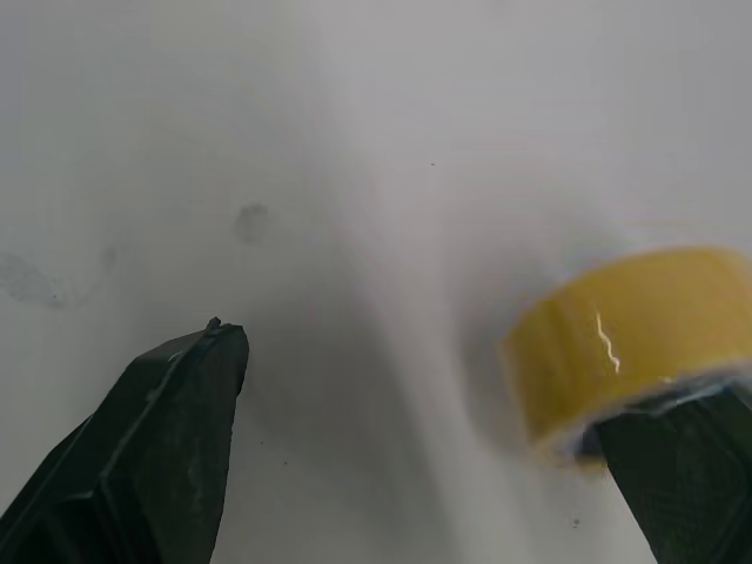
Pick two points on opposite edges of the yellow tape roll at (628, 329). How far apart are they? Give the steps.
Physical size: about 2.0 cm
Endpoints: (596, 270), (662, 391)
Size in the image = sqrt((662 - 596)^2 + (391 - 270)^2) = 138 px
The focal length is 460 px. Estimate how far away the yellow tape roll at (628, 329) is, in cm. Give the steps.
Depth = focal length * physical size / size in the image = 460 * 2.0 / 138 = 6.7 cm
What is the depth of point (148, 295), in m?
0.098
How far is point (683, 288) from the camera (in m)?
0.067
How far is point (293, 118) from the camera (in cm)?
10.5
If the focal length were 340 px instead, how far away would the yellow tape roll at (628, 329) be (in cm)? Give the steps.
Depth = focal length * physical size / size in the image = 340 * 2.0 / 138 = 4.9 cm
